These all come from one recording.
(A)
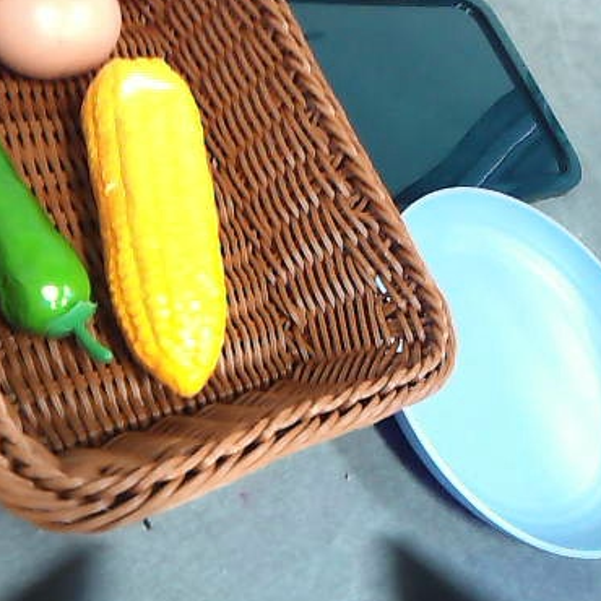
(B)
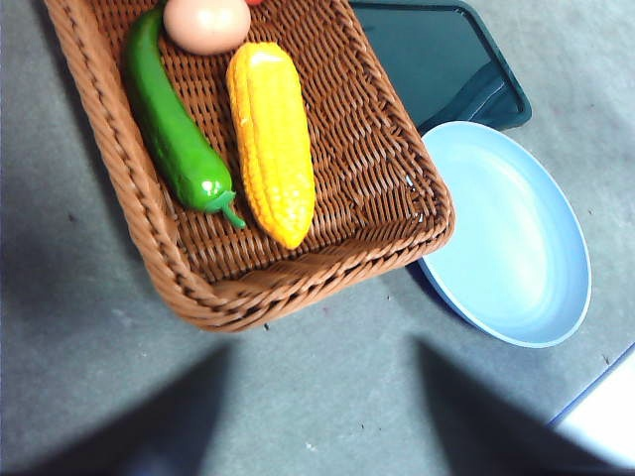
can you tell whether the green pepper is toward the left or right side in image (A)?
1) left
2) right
1) left
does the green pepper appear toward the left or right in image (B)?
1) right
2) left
2) left
